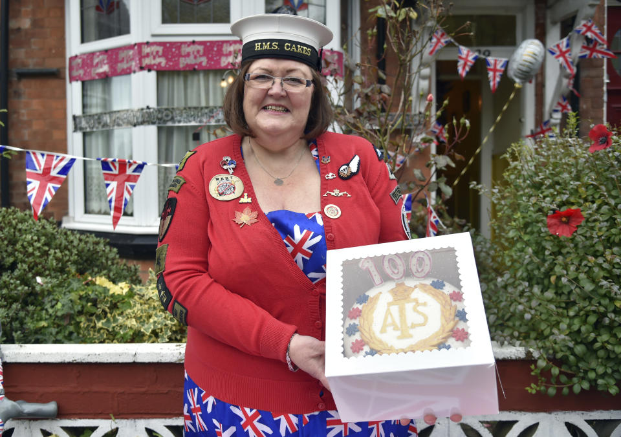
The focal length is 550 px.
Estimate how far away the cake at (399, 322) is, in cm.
139.1
